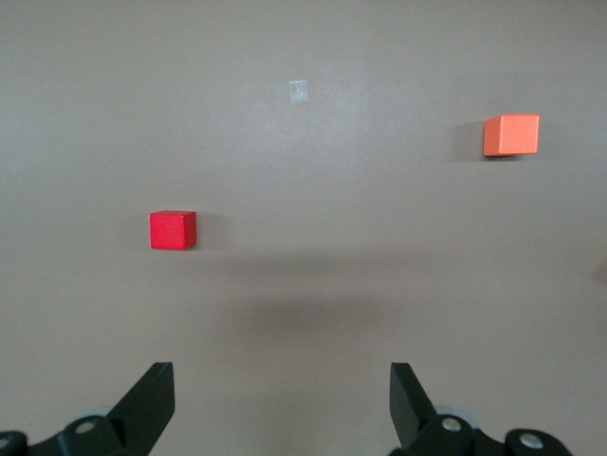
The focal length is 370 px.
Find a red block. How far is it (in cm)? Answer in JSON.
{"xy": [172, 227], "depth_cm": 48.9}
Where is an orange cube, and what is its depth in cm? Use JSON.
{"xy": [510, 133], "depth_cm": 46.7}
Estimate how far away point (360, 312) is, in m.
0.549
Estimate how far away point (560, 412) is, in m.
0.565
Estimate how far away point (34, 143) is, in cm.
52.3
